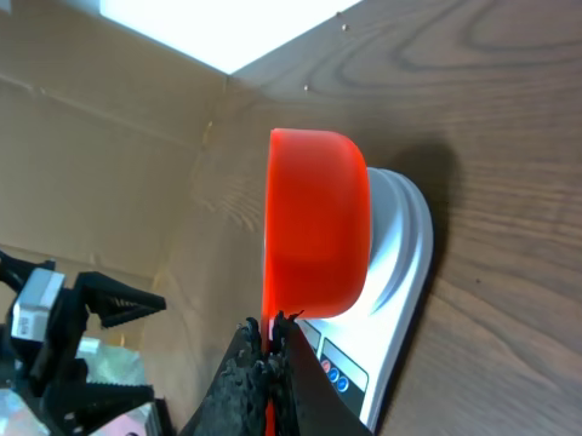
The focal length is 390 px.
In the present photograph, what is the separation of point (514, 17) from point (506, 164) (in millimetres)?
124

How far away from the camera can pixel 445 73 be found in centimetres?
36.6

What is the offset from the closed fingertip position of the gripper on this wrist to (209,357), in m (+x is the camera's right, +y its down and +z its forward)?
(-0.124, 0.191, 0.531)

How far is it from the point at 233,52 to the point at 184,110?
230mm

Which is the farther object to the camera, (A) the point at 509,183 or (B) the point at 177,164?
(B) the point at 177,164

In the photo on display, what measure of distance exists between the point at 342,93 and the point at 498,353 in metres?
0.360

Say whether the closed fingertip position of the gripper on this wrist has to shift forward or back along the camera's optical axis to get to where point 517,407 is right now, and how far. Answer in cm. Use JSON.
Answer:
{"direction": "forward", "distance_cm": 14.4}

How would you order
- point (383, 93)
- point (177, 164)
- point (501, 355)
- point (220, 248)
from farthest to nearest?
1. point (177, 164)
2. point (220, 248)
3. point (383, 93)
4. point (501, 355)

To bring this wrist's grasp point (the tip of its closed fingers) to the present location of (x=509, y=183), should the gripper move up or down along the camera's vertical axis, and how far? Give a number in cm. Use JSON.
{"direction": "up", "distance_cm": 5.8}

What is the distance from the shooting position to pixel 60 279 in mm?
292

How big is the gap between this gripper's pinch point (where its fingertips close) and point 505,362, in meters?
0.216

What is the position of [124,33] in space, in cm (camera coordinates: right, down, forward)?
(-42.0, -46.6, 95.0)

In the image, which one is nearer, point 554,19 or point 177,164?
point 554,19

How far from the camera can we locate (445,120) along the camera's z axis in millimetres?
350

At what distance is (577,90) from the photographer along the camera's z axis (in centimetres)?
26.3

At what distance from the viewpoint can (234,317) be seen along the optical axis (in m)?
0.590

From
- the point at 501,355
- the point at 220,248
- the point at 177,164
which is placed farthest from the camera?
the point at 177,164

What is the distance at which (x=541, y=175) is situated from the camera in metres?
0.266

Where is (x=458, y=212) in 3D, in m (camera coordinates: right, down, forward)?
(0.127, -0.004, 0.310)

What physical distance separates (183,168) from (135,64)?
292mm

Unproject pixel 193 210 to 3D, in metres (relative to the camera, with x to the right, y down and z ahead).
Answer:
(-0.247, -0.020, 0.973)

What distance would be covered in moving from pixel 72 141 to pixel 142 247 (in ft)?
1.067

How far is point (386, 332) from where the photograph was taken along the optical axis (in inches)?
12.06

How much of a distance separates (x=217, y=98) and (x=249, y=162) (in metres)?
0.428

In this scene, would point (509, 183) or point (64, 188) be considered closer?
point (509, 183)

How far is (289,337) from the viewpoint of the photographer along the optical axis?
8.1cm

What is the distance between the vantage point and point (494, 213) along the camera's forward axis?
11.27 inches
